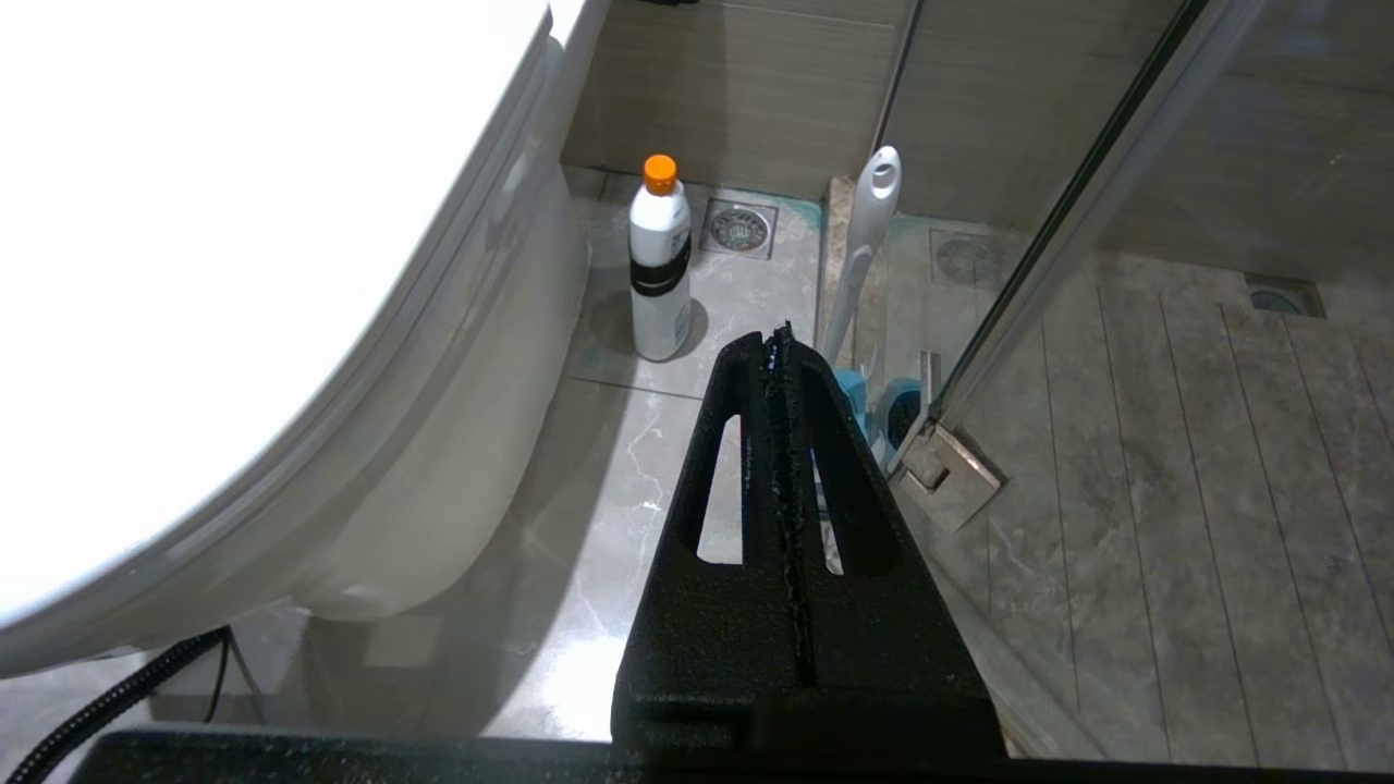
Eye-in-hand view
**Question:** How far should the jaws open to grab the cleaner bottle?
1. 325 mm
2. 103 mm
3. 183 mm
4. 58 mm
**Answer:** 4

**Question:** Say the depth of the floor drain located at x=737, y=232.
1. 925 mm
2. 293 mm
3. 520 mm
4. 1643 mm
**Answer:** 1

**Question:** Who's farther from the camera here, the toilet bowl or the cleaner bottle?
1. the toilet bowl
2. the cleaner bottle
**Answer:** 2

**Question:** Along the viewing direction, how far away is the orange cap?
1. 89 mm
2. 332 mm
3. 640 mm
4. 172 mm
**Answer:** 3

